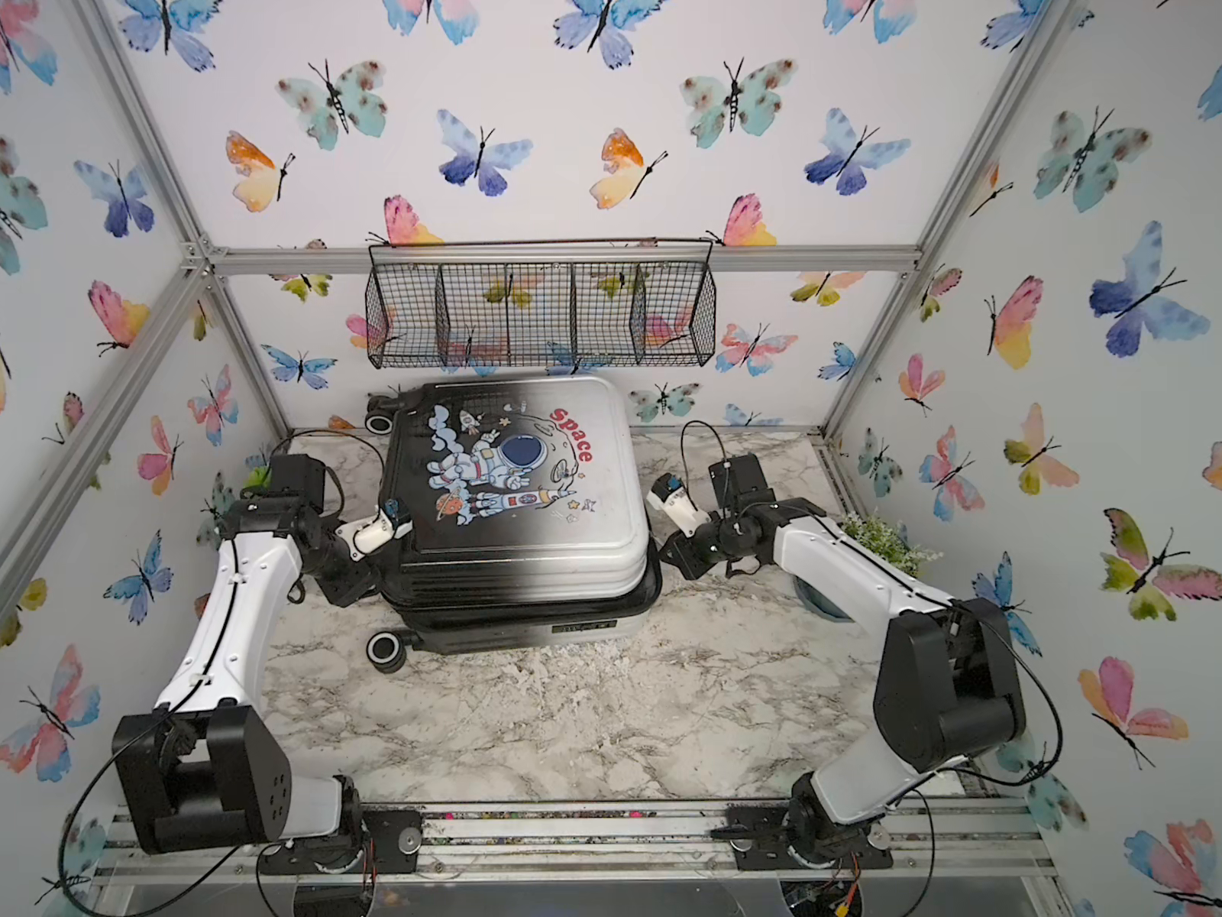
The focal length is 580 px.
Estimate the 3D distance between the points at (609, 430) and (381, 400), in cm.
40.1
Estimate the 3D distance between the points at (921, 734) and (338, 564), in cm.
60.4
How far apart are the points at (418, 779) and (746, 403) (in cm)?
93.4
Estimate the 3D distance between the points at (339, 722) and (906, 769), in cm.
71.3
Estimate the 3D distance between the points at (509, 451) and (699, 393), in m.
0.513
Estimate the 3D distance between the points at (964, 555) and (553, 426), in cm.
62.3
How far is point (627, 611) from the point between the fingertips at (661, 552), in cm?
12.0
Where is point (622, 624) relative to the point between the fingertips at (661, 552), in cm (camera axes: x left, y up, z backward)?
6.9, -10.5, 4.3
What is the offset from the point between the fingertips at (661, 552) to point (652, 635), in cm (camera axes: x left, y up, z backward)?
0.9, -13.9, -2.5
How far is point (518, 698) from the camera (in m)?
0.875
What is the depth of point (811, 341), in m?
1.104
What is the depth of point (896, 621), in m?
0.475
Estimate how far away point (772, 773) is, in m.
0.810
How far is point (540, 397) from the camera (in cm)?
97.6
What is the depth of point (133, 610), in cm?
82.6
